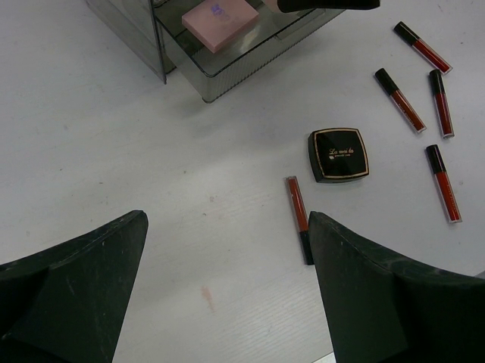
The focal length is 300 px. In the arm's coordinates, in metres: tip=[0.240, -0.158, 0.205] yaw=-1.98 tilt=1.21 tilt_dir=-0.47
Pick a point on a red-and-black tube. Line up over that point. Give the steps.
Red-and-black tube: at (299, 215)
Going straight down, the gripper lands at: (207, 253)
Offset right in the image: about 0.104 m
Offset up in the image: about 0.043 m
Image right, in the arm's axes = (cos(yaw), sin(yaw)) = (cos(-1.98), sin(-1.98)) = (-0.398, -0.917)
Image up, in the arm's axes = (-sin(yaw), cos(yaw)) = (0.917, -0.398)
Move = offset right * image right + offset up * image up = 0.104 * (-0.398, -0.917) + 0.043 * (0.917, -0.398) = (-0.002, -0.112) m
Goal = tip + move = (0.240, -0.158) + (-0.002, -0.112) = (0.238, -0.270) m
Distance to move = sqrt((-0.002)^2 + (-0.112)^2) = 0.112 m
Lined up before moving (within 0.02 m)? 0.112 >= 0.02, so no
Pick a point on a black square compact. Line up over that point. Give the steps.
Black square compact: at (340, 155)
Going straight down, the gripper lands at: (207, 253)
Offset right in the image: about 0.155 m
Offset up in the image: about 0.116 m
Image right, in the arm's axes = (cos(yaw), sin(yaw)) = (cos(-1.98), sin(-1.98)) = (-0.398, -0.917)
Image up, in the arm's axes = (-sin(yaw), cos(yaw)) = (0.917, -0.398)
Move = offset right * image right + offset up * image up = 0.155 * (-0.398, -0.917) + 0.116 * (0.917, -0.398) = (0.045, -0.188) m
Goal = tip + move = (0.240, -0.158) + (0.045, -0.188) = (0.285, -0.346) m
Distance to move = sqrt(0.045^2 + (-0.188)^2) = 0.193 m
Lined up before moving (within 0.02 m)? 0.193 >= 0.02, so no
